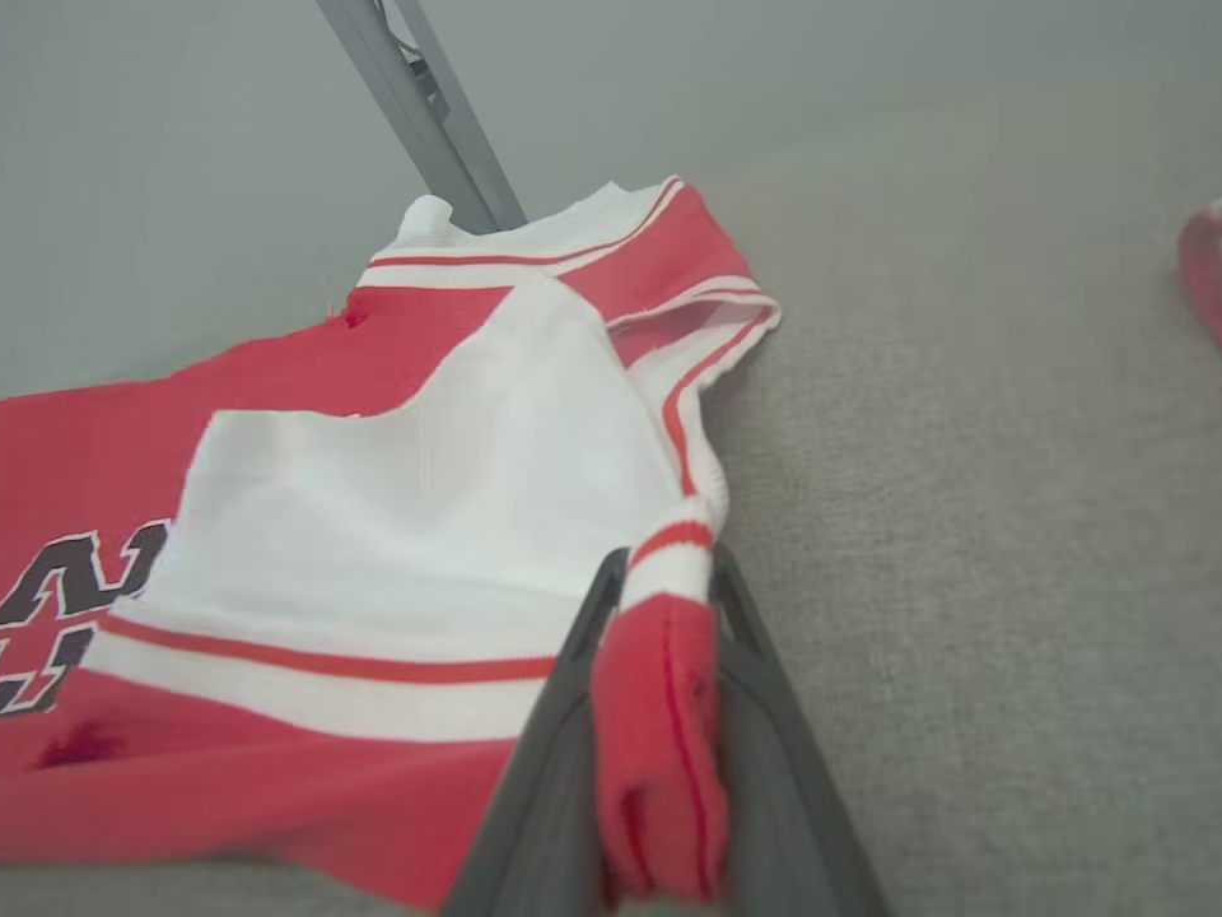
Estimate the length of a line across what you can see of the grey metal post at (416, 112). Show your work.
Physical size: about 7.1 cm
Opposite edges: (393, 127), (461, 86)
Size in pixels = sqrt((461 - 393)^2 + (127 - 86)^2) = 79 px
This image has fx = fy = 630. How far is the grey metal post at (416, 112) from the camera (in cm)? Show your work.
Distance = focal length * physical size / size in pixels = 630 * 7.1 / 79 = 56.6 cm
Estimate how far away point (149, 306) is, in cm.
68.6
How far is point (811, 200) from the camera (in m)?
0.244
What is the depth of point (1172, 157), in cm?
19.7
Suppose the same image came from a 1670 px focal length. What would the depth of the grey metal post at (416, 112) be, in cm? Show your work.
Distance = focal length * physical size / size in pixels = 1670 * 7.1 / 79 = 150.1 cm
